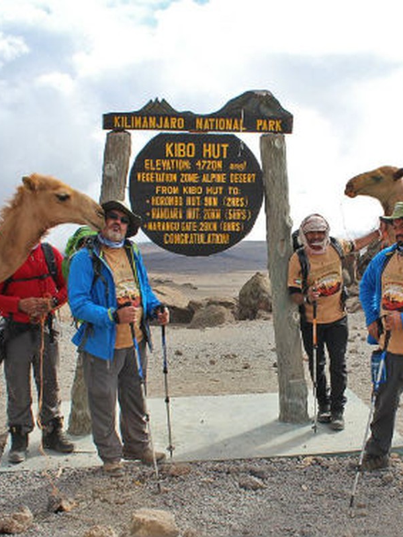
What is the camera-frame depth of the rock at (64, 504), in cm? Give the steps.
Opposite edges: (49, 504), (77, 504)
Physical size across the view ≈ 20.6 cm
Size in the image = 77 - 49 = 28 px
Focal length ≈ 770 px
Distance from the camera = focal length · physical size / size in the image = 770 · 20.6 / 28 = 566.5 cm
